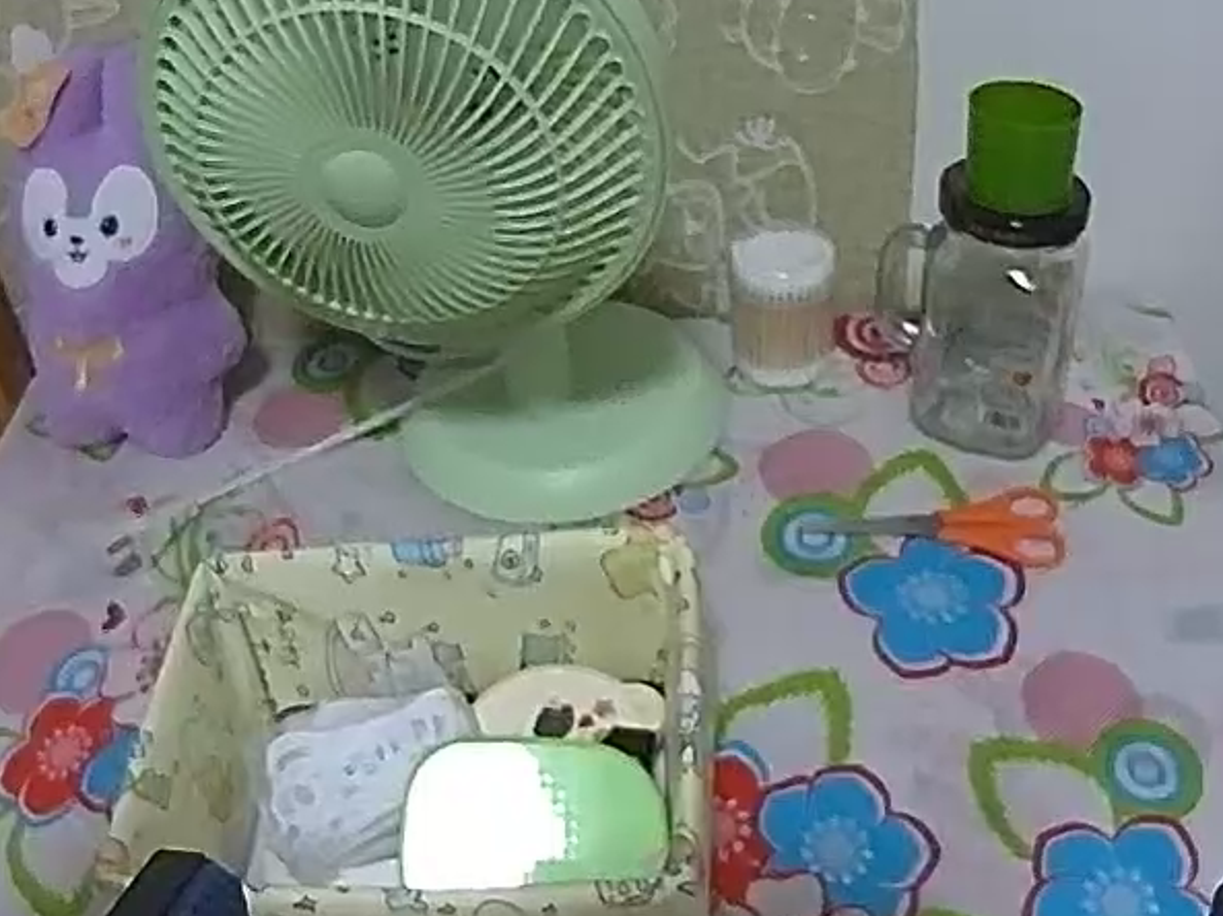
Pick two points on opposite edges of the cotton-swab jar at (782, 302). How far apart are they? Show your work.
Real size ≈ 8.6 cm
Opposite edges: (779, 386), (785, 230)
Apparent size = sqrt((785 - 779)^2 + (386 - 230)^2) = 156 px
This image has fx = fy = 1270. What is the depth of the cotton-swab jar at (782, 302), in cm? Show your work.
Depth = focal length * real size / apparent size = 1270 * 8.6 / 156 = 70.0 cm
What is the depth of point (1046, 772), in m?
0.50
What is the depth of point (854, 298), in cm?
74.9
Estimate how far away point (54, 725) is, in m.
0.53
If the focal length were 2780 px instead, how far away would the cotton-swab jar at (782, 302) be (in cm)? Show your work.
Depth = focal length * real size / apparent size = 2780 * 8.6 / 156 = 153.3 cm
